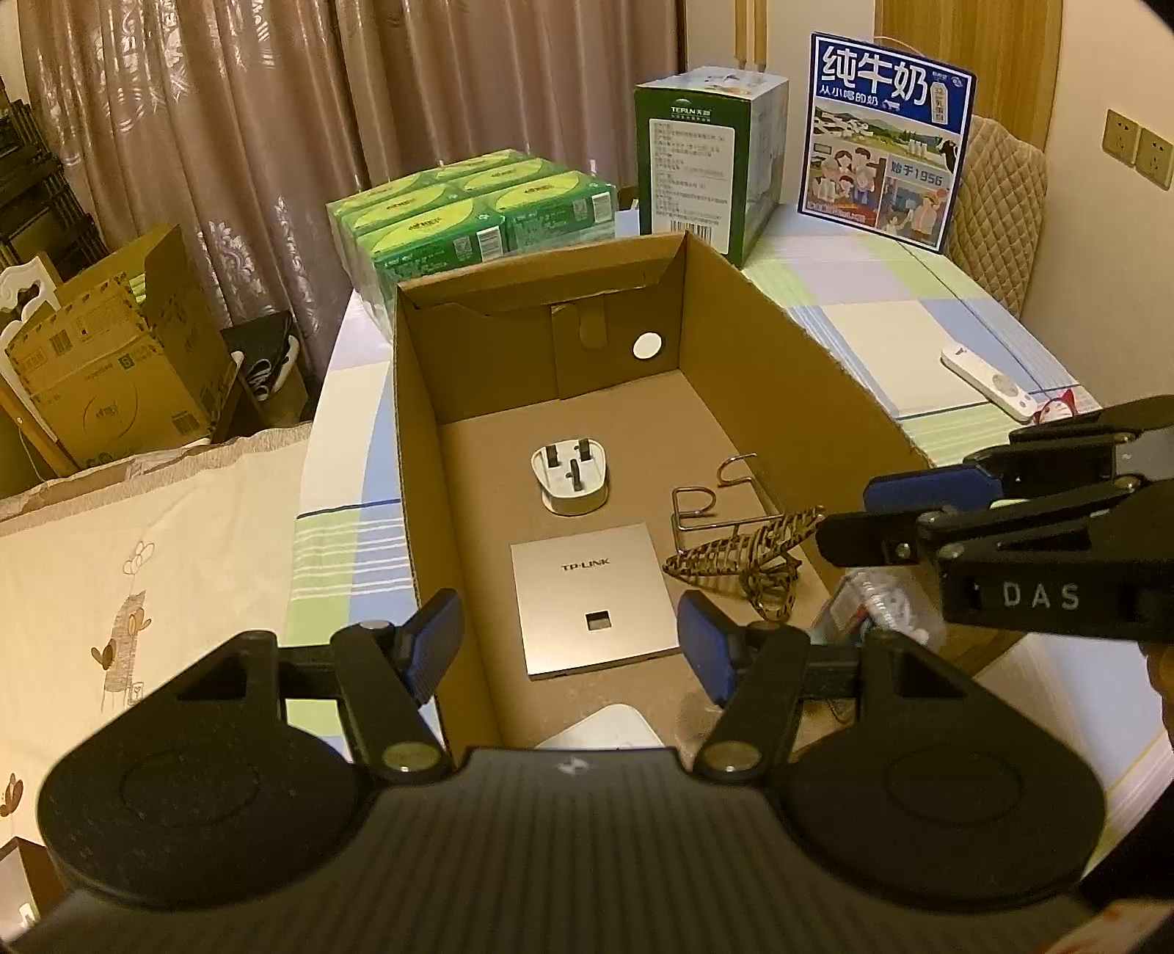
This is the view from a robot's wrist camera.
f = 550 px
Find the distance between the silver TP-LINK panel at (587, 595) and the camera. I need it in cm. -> ~30 cm.
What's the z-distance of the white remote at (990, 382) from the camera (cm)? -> ~41 cm.
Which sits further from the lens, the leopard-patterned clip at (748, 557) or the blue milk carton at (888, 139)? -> The blue milk carton.
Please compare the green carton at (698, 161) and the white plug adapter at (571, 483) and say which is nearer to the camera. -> The white plug adapter.
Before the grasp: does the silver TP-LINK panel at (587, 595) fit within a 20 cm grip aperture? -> Yes.
